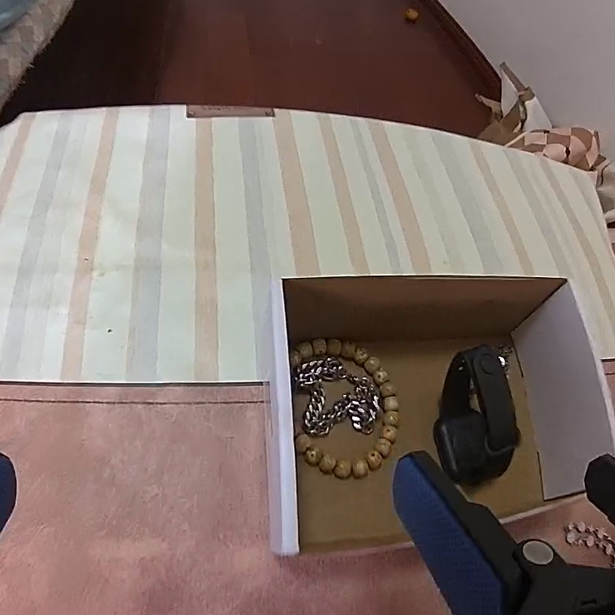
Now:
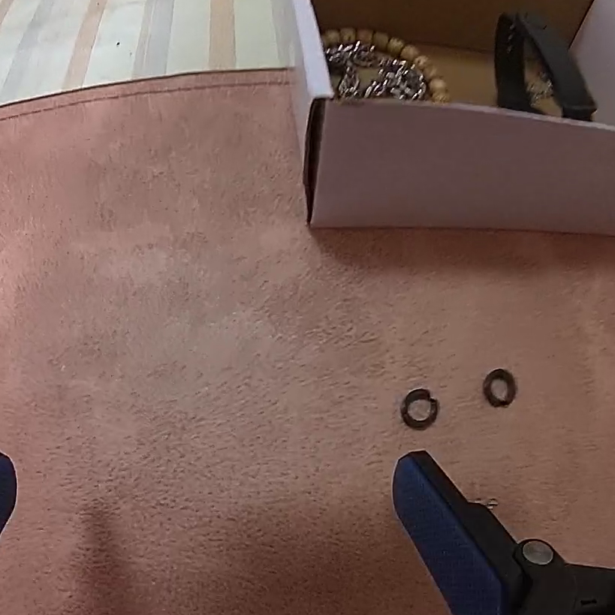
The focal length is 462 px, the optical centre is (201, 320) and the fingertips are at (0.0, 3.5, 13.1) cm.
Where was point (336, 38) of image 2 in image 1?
[308, 352]
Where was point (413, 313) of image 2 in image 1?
[342, 605]
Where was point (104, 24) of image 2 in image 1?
[95, 294]
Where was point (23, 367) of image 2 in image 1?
out of view
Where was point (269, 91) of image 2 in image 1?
[247, 412]
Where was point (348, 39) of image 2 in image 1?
[319, 352]
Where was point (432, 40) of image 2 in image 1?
[395, 336]
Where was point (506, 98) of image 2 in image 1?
[446, 415]
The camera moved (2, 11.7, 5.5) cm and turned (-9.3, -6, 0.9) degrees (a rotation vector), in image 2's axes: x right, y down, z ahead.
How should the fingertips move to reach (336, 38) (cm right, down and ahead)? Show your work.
Same point in image 1: (308, 352)
Lens distortion: too large to triangulate
Depth by eye ≈ 19.1 cm
Right of the camera ≈ 6.7 cm
Down from the camera ≈ -13.9 cm
Offset = (right, down, depth) − fingertips = (6.7, -13.9, 19.1) − (0.0, 3.5, 13.1) = (6.7, -17.4, 6.0) cm
Between the fingers? no
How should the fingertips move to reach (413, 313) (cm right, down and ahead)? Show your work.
Same point in image 1: (342, 605)
Lens distortion: too large to triangulate
Depth by eye ≈ 15.5 cm
Right of the camera ≈ 7.7 cm
Down from the camera ≈ -0.2 cm
Offset = (right, down, depth) − fingertips = (7.7, -0.2, 15.5) − (0.0, 3.5, 13.1) = (7.7, -3.7, 2.4) cm
Between the fingers? no
